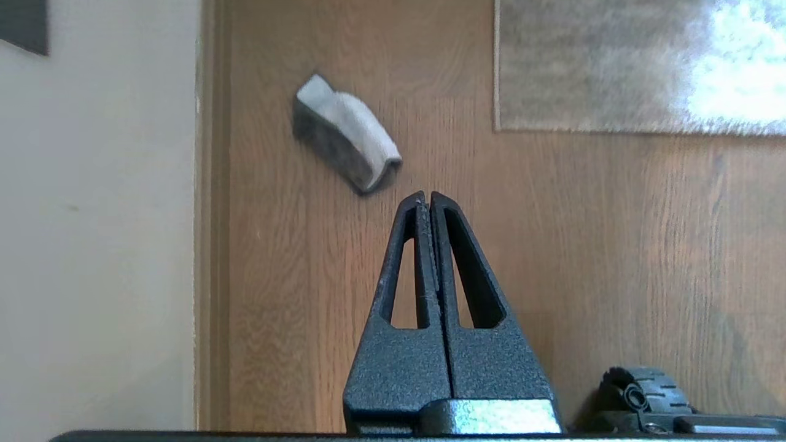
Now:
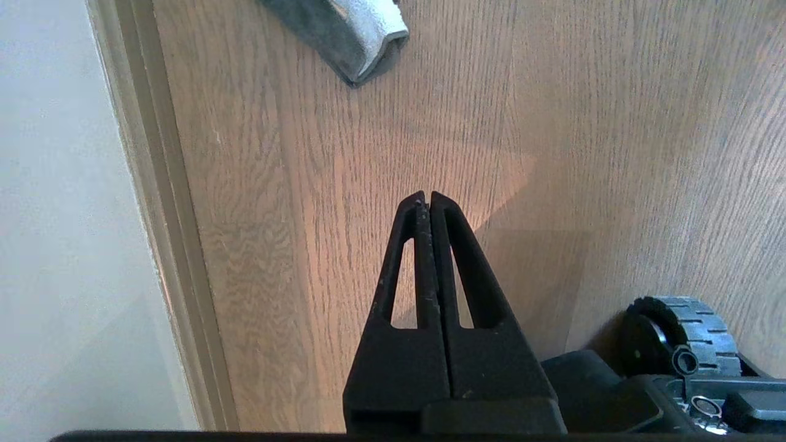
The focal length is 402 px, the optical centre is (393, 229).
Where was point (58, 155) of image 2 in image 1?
[162, 223]
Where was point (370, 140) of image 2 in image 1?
[374, 237]
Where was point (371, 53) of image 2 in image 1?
[376, 172]
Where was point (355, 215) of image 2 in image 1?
[360, 298]
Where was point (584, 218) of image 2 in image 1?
[546, 300]
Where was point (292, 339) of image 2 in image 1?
[296, 423]
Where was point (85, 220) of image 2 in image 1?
[164, 274]
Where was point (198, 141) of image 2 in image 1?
[242, 236]
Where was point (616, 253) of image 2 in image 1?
[579, 331]
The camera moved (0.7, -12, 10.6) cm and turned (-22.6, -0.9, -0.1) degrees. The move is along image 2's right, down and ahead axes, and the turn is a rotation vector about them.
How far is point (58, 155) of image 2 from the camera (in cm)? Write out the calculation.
Match in image 1: (162, 223)
Lens distortion: small
Without the rotation = (162, 223) rotated by (22.6, 0.9, 0.1) degrees = (150, 55)
Parallax in y = 55 - 155 = -100 px
Pixels from centre = 55 - 229 = -174 px
Depth = (focal length * move down - pixels from centre * move ahead) / parallax = (402 * (-12) - (-174) * 10.6) / (-100) = (-4824 - (-1844.4)) / (-100) = -2979.6 / (-100) = 29.8 cm
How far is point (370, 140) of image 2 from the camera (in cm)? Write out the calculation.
Match in image 1: (374, 237)
Lens distortion: small
Without the rotation = (374, 237) rotated by (22.6, 0.9, 0.1) degrees = (379, 71)
Parallax in y = 71 - 140 = -69 px
Pixels from centre = 71 - 229 = -158 px
Depth = (focal length * move down - pixels from centre * move ahead) / parallax = (402 * (-12) - (-158) * 10.6) / (-69) = (-4824 - (-1674.8)) / (-69) = -3149.2 / (-69) = 45.6 cm
